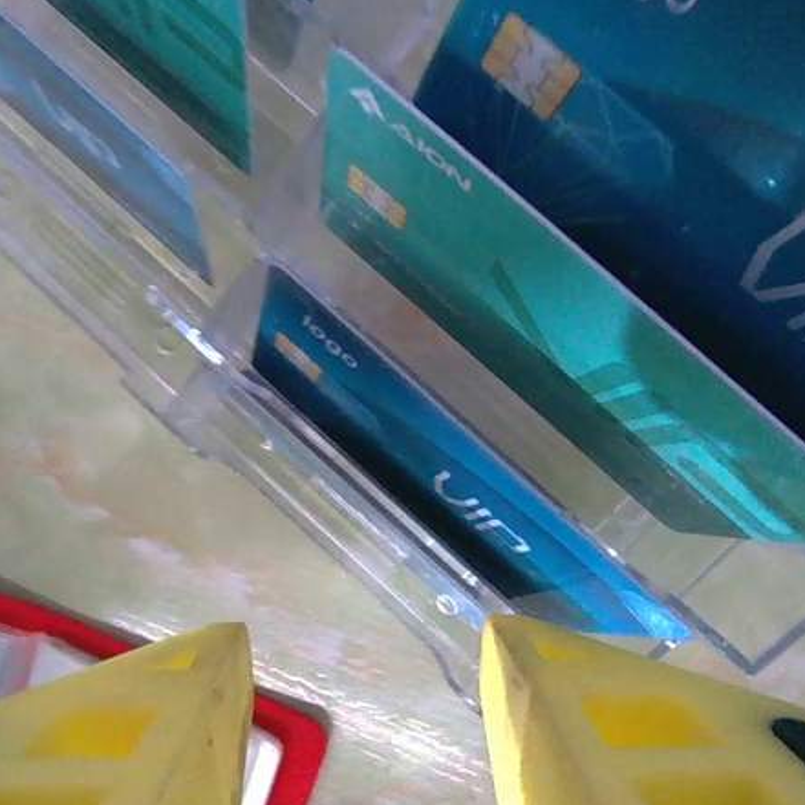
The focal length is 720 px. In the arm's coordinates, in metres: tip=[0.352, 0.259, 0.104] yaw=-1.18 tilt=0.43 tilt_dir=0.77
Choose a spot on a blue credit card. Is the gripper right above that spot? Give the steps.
Blue credit card: at (394, 429)
Going straight down, the gripper lands at: (423, 504)
Gap right in the image ~ 0.000 m
Gap up in the image ~ 0.025 m
Image right, in the arm's axes = (cos(yaw), sin(yaw)) = (cos(-1.18), sin(-1.18)) = (0.381, -0.925)
Image up, in the arm's axes = (-sin(yaw), cos(yaw)) = (0.925, 0.381)
Move = gap right * image right + gap up * image up = 0.000 * (0.381, -0.925) + 0.025 * (0.925, 0.381) = (0.023, 0.010) m
Target = tip + move = (0.352, 0.259) + (0.023, 0.010) = (0.375, 0.269) m
Length of the move = sqrt(0.023**2 + 0.010**2) = 0.025 m
Lined up (within 0.02 m)? 0.025 >= 0.02, so no
